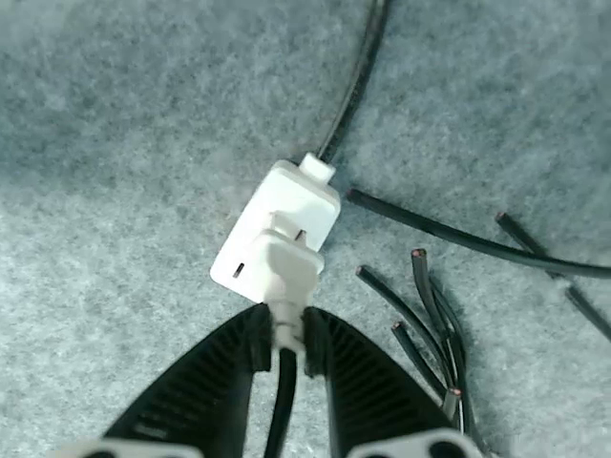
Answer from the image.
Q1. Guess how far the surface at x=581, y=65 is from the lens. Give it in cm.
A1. 12.7 cm

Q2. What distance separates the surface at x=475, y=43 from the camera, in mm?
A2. 125 mm

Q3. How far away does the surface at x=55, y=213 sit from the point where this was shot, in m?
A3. 0.149 m

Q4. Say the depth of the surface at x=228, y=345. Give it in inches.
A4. 4.0 in

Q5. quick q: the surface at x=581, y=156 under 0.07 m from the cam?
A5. no

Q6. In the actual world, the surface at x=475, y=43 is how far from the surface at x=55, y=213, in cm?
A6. 14.6 cm

